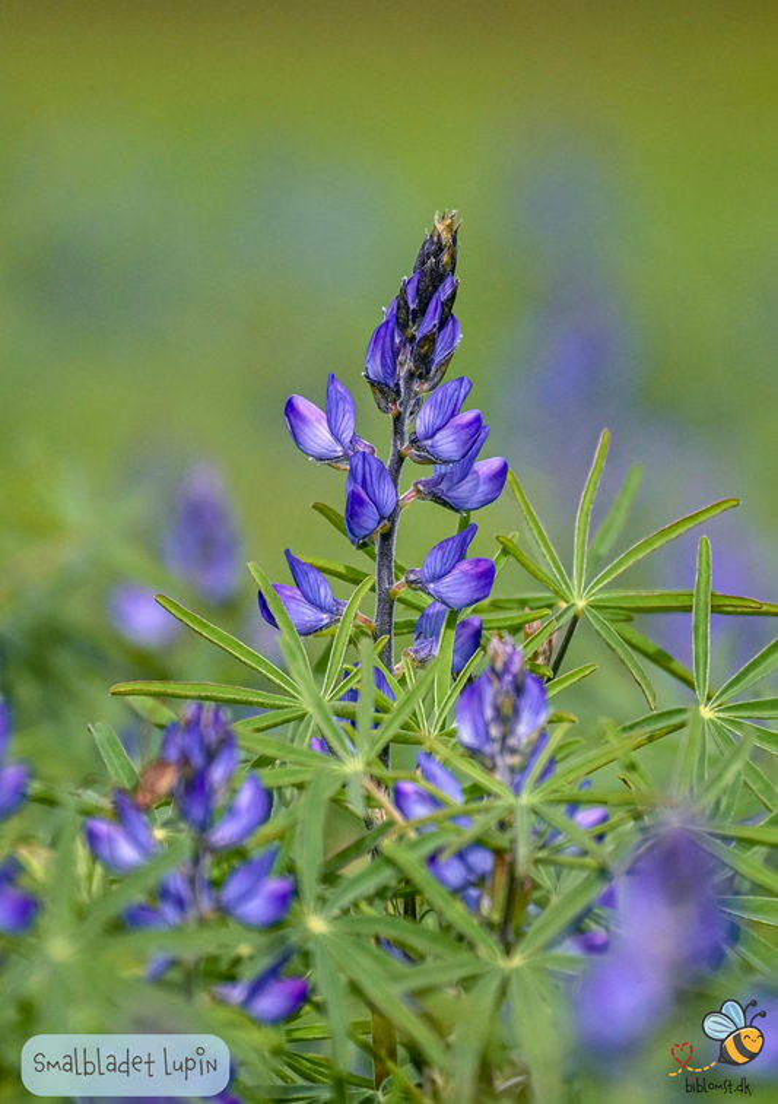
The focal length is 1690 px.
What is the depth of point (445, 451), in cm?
35.1
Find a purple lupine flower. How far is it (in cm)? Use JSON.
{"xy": [653, 941], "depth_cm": 28.3}
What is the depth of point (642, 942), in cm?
28.3
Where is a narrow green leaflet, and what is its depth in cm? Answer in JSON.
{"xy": [203, 692], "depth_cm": 34.1}
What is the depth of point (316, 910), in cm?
28.6
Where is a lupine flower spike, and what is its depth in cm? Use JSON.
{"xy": [505, 714], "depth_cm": 29.7}
